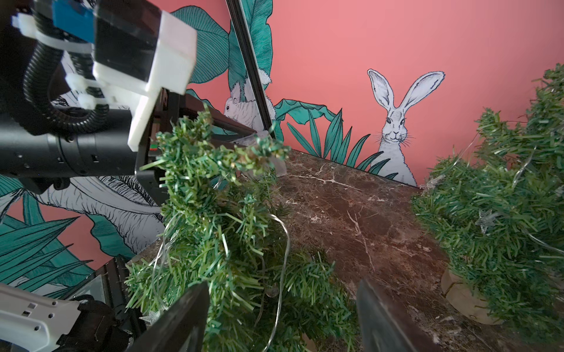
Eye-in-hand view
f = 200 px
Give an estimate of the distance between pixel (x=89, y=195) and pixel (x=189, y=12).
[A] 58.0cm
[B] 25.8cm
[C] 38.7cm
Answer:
A
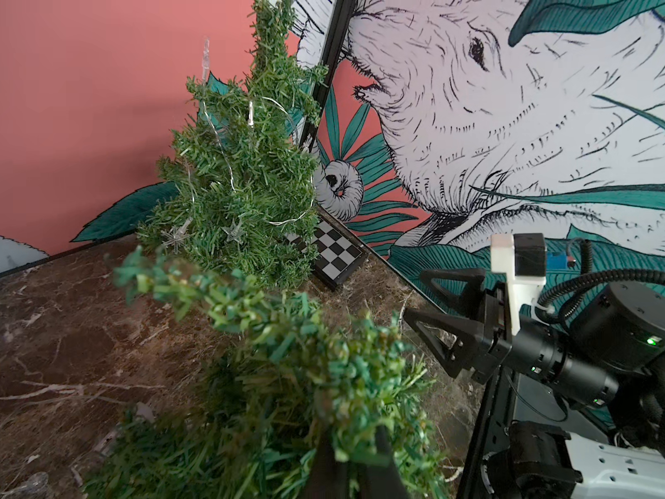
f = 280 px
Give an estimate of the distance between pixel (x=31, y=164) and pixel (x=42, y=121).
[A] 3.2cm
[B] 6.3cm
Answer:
B
